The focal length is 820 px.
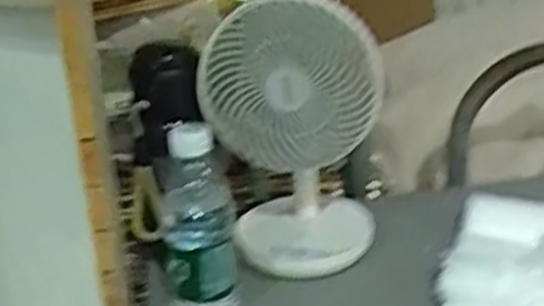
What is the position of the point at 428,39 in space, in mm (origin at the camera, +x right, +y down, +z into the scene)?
(233, -169, 1218)

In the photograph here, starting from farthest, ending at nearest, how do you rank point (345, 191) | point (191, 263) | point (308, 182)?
point (345, 191)
point (308, 182)
point (191, 263)

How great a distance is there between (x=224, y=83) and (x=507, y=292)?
304 mm

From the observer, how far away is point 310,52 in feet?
2.314

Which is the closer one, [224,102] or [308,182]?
[224,102]

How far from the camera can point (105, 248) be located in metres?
0.687

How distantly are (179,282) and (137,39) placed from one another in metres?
0.252

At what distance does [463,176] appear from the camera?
99.0cm

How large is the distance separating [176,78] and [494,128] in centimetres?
59.5

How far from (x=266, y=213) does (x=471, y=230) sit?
206 mm

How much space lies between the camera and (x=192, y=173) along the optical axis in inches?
27.32

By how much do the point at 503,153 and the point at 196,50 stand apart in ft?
1.712

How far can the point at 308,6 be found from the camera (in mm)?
717

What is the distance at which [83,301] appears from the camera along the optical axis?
0.815 m

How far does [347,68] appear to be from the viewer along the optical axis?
0.700 m

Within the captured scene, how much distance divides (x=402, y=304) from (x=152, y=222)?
0.246 m

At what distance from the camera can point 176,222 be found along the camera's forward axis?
0.706 m

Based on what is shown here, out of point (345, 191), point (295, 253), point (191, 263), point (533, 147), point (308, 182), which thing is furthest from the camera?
point (533, 147)

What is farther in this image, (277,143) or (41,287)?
(41,287)

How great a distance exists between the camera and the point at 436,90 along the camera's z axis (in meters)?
1.212

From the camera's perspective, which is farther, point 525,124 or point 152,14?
point 525,124

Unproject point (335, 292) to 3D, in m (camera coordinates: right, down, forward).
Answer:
(0.056, 0.125, 0.732)

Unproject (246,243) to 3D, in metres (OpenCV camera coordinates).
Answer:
(-0.025, 0.088, 0.800)
